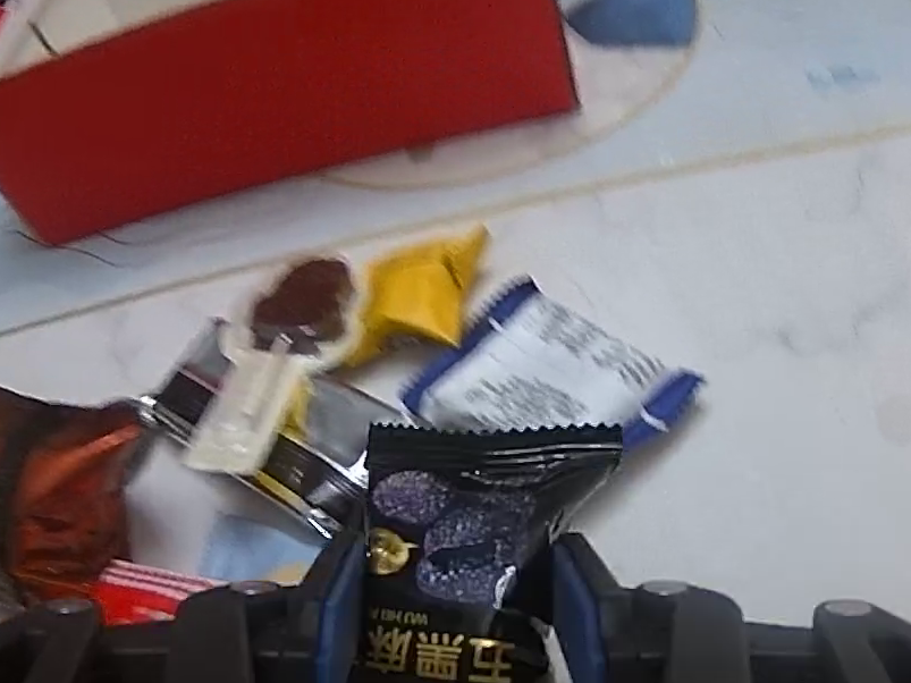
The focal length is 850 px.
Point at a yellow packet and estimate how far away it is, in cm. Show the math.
Location: (418, 285)
Edge pixels: (365, 284), (463, 306)
Size in pixels = sqrt((463 - 365)^2 + (306 - 284)^2) = 100 px
Physical size ≈ 3.6 cm
Depth = focal length * physical size / size in pixels = 850 * 3.6 / 100 = 30.6 cm
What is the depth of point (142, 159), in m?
0.35
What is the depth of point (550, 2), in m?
0.30
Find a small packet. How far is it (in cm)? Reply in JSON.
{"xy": [39, 480], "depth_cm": 23.4}
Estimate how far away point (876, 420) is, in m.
0.24
